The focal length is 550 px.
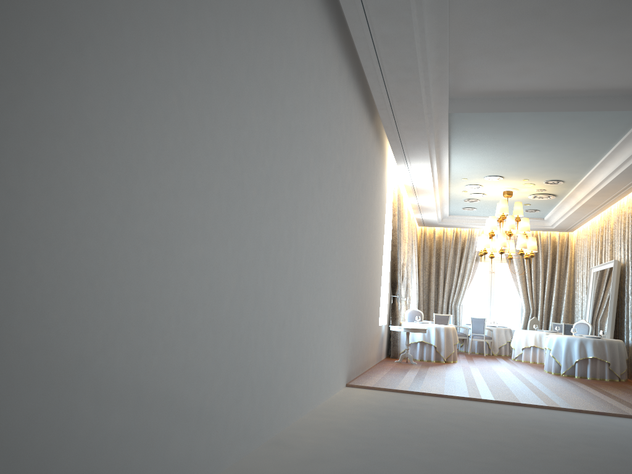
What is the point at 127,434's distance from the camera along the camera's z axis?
97.7 inches

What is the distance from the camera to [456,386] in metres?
8.55

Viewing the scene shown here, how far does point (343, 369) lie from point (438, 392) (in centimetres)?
138

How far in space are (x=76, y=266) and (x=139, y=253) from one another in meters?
0.44

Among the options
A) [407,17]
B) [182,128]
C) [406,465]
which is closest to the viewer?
[182,128]

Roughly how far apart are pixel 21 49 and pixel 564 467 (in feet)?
15.0

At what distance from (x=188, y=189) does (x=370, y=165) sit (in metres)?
6.45

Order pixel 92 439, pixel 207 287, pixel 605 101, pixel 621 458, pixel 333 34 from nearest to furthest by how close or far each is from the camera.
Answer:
pixel 92 439 → pixel 207 287 → pixel 621 458 → pixel 333 34 → pixel 605 101

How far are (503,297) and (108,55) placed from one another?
2442 cm

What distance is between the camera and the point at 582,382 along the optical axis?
10.4 meters

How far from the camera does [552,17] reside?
20.6 feet

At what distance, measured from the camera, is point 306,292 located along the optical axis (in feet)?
17.9

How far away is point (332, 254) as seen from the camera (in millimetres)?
6564

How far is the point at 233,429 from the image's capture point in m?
3.73

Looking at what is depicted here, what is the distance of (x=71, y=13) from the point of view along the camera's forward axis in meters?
2.01

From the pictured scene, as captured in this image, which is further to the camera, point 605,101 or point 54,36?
point 605,101

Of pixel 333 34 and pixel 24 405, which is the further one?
pixel 333 34

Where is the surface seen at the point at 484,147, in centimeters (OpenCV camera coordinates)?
(323, -171, 1052)

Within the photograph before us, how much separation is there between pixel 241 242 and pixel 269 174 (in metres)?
0.74

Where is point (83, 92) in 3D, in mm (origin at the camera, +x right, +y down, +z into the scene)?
(-889, -553, 2093)

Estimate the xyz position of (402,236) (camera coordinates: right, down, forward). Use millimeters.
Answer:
(2176, -8, 13735)

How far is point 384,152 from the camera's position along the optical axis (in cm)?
1095

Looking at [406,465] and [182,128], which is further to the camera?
[406,465]
